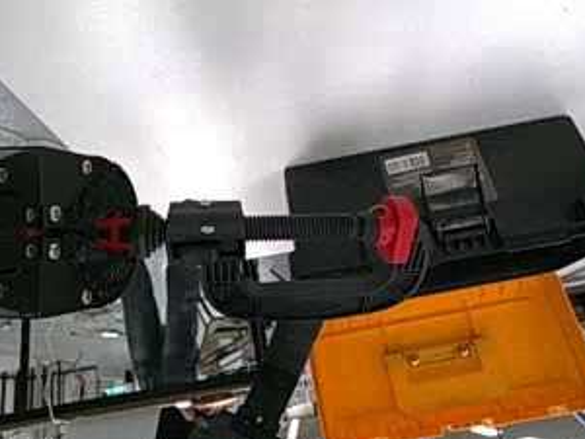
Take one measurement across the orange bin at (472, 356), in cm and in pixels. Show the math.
True size ≈ 35.7 cm
Opposite edges: (316, 386), (581, 339)
Size in the image = √((581 − 316)² + (386 − 339)²) = 269 px
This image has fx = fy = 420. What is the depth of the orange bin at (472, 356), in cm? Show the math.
Distance = focal length × true size / size in the image = 420 × 35.7 / 269 = 55.7 cm
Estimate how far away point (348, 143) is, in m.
0.458
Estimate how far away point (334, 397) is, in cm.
57.4
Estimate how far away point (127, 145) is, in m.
0.399
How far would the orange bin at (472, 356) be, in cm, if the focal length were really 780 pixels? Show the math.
Distance = focal length × true size / size in the image = 780 × 35.7 / 269 = 103.5 cm
